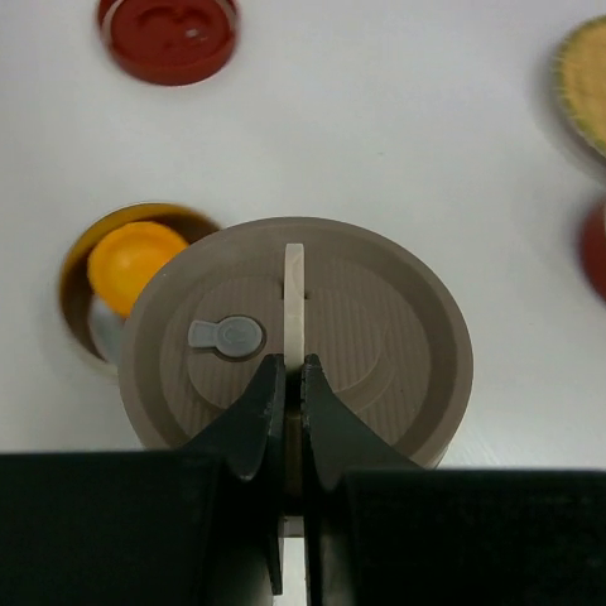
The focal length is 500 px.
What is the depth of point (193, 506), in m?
0.036
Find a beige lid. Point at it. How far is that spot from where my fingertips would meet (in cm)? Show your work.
Where the fingertips would meet: at (291, 367), depth ~ 14.9 cm
Beige lid: at (386, 328), depth ~ 16.9 cm
Forward = object depth - fingertip depth = 16.9 - 14.9 = 2.0 cm
Right of the fingertips ~ 3.3 cm
Down from the fingertips ~ -1.1 cm
Straight-line distance = sqrt(forward**2 + right**2 + down**2) = sqrt(2.0**2 + 3.3**2 + (-1.1)**2) = 4.0 cm
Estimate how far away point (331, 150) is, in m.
0.390
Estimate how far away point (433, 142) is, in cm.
40.0
